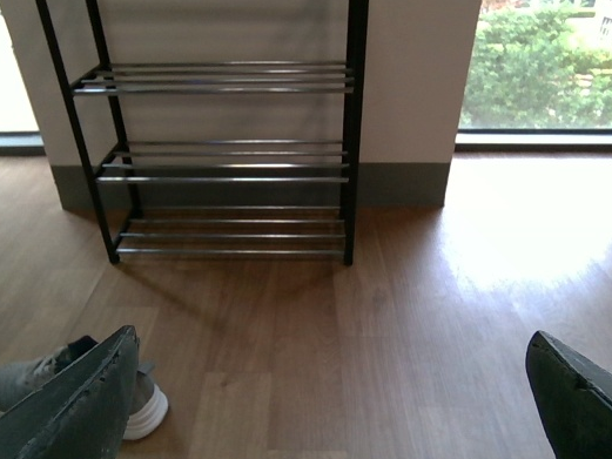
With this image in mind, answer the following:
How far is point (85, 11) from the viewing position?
906mm

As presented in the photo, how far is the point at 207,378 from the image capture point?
70.9cm

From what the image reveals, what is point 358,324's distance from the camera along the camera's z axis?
2.657ft

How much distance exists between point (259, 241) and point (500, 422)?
0.578 m

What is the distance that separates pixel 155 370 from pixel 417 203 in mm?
739

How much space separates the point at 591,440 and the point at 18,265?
1.056 m

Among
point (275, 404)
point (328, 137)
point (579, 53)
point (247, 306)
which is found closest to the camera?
point (275, 404)

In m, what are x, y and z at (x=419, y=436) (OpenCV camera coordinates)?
(0.156, 0.283, 0.636)

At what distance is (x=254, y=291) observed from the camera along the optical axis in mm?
882

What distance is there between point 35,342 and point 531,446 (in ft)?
2.521

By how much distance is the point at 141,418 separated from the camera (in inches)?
24.33

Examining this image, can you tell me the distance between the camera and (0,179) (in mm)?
1270

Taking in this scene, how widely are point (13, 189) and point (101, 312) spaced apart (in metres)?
0.628

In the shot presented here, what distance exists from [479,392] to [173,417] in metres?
0.449

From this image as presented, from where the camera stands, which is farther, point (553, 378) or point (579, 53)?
point (579, 53)

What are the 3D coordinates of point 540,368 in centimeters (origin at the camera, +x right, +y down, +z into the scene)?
(4.7, 2.8, 9.4)

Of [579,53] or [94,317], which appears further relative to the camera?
[579,53]

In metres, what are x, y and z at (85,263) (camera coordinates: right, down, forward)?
(-0.452, 0.070, 0.942)

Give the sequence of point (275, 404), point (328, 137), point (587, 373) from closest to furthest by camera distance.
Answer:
point (587, 373) < point (275, 404) < point (328, 137)

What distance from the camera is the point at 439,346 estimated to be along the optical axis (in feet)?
2.517

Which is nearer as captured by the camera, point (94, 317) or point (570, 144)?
point (94, 317)

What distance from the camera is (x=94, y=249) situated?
985mm

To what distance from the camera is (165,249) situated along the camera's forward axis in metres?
0.980
